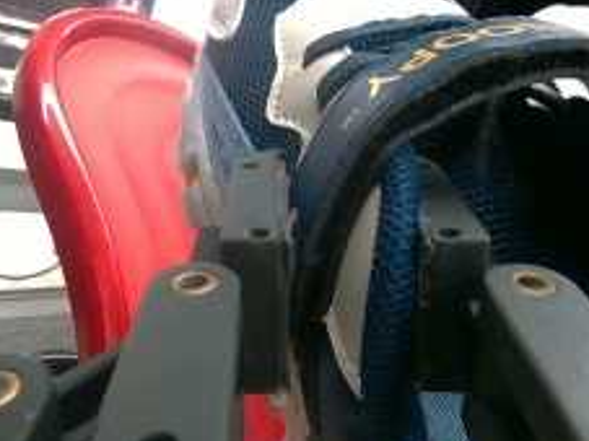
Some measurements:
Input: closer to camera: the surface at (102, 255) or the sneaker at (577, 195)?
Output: The sneaker at (577, 195).
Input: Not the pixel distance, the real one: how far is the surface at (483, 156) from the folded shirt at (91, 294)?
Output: Not in this picture.
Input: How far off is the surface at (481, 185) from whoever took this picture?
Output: 13.1 centimetres.
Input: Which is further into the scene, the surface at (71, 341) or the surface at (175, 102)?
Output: The surface at (71, 341).
